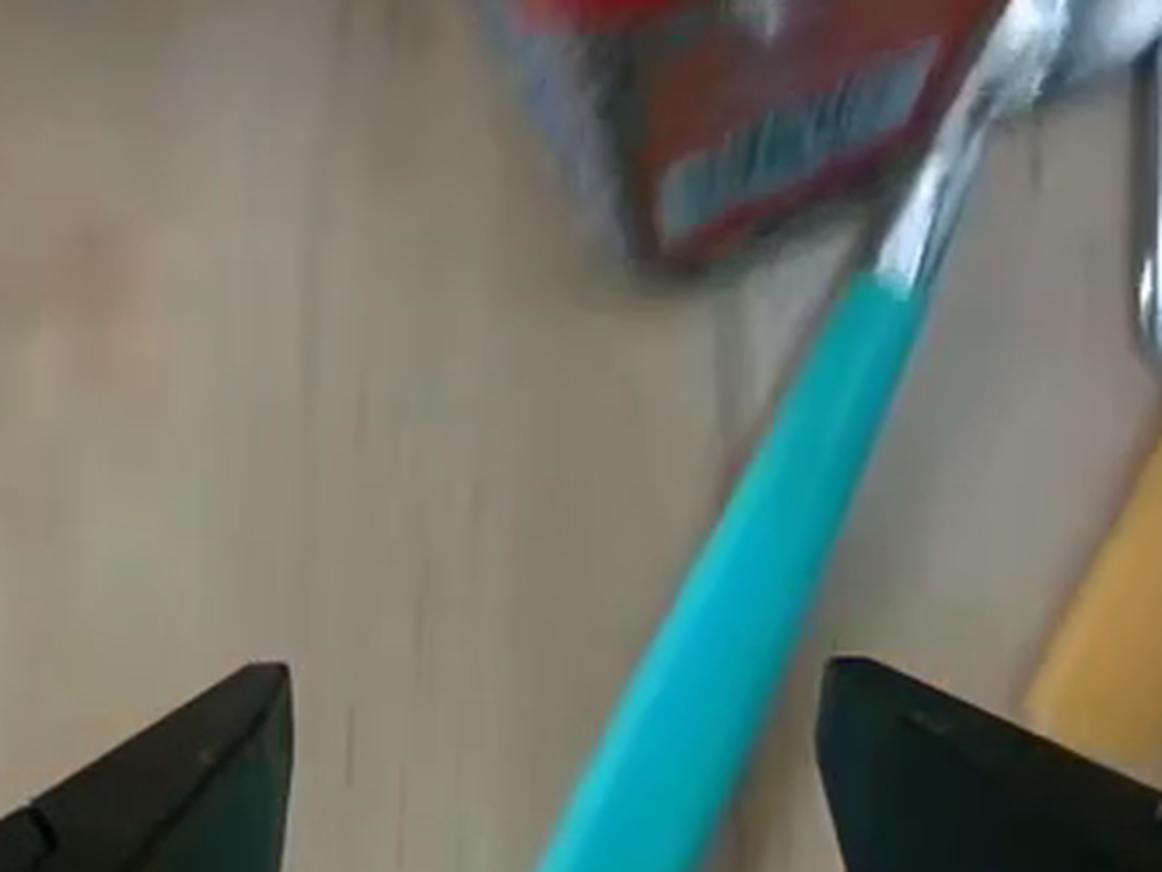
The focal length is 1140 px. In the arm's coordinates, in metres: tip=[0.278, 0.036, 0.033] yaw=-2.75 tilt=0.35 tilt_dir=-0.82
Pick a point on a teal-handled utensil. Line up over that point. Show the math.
Teal-handled utensil: at (708, 681)
Spot straight below the gripper: (573, 637)
Offset right in the picture ≈ 0.017 m
Offset up in the picture ≈ -0.005 m
Picture right, in the arm's axes = (cos(yaw), sin(yaw)) = (cos(-2.75), sin(-2.75)) = (-0.924, -0.382)
Picture up, in the arm's axes = (-sin(yaw), cos(yaw)) = (0.382, -0.924)
Move = offset right * picture right + offset up * picture up = 0.017 * (-0.924, -0.382) + (-0.005) * (0.382, -0.924) = (-0.018, -0.002) m
Target = tip + move = (0.278, 0.036) + (-0.018, -0.002) = (0.260, 0.034) m
Distance to move = sqrt((-0.018)^2 + (-0.002)^2) = 0.018 m
Lined up to begin with (within 0.02 m)? 0.018 < 0.02, so yes
